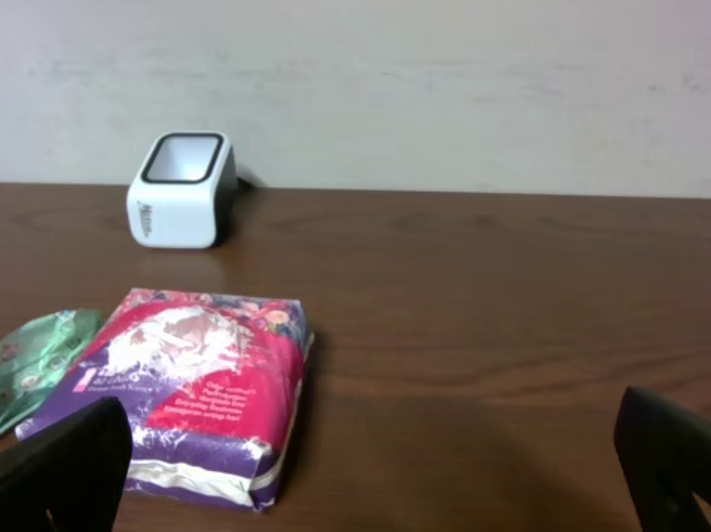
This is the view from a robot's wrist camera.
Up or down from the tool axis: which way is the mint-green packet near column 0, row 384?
Down.
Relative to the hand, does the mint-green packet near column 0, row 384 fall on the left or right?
Left.
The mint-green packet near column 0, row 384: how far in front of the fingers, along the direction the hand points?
160 millimetres.
